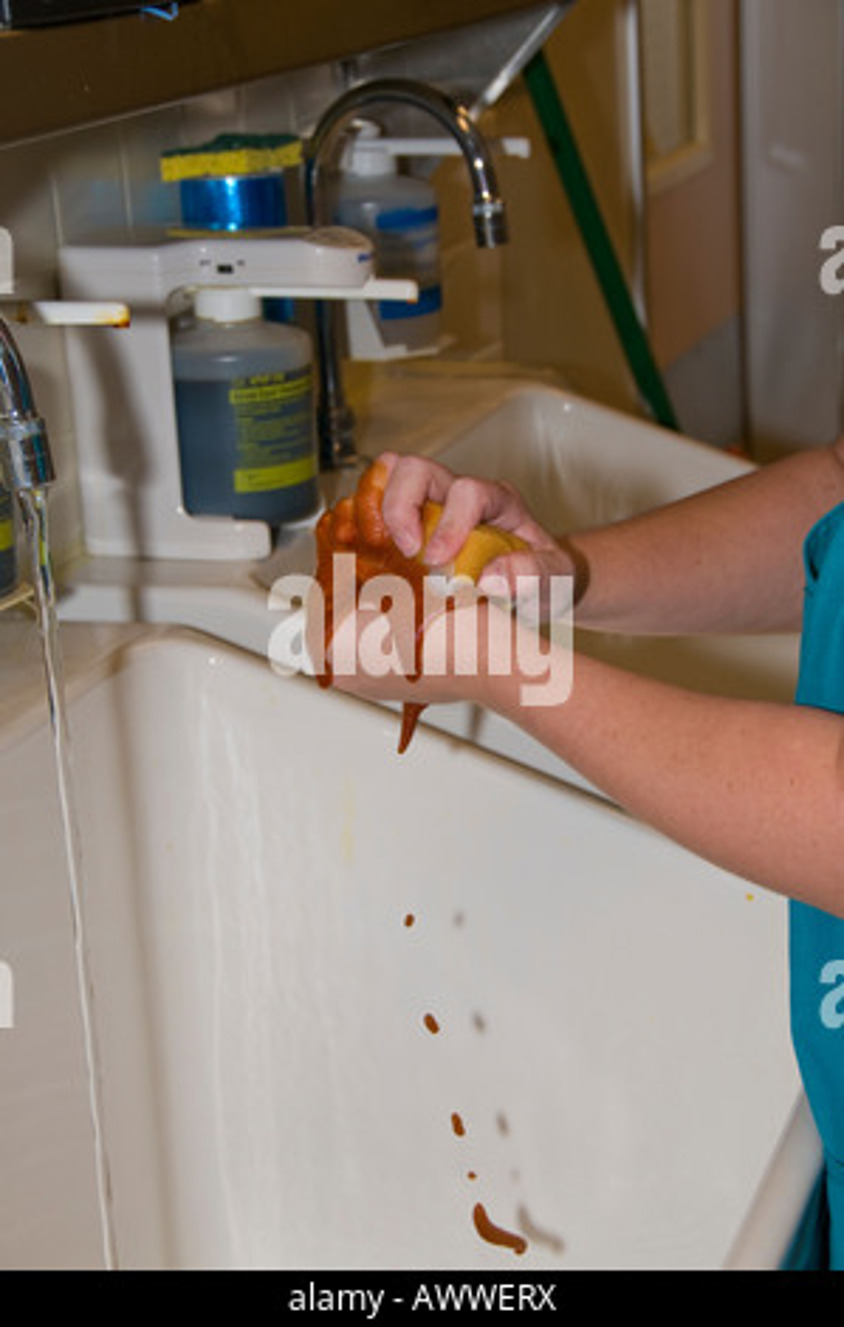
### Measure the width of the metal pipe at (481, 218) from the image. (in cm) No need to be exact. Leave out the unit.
16

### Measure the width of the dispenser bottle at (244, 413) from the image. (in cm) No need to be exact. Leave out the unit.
11

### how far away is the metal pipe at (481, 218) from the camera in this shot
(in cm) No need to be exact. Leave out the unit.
242

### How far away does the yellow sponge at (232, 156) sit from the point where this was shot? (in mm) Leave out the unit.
2382

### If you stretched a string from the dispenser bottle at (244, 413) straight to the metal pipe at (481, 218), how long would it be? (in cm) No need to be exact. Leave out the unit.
25

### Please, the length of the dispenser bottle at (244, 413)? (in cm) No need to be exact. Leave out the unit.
18

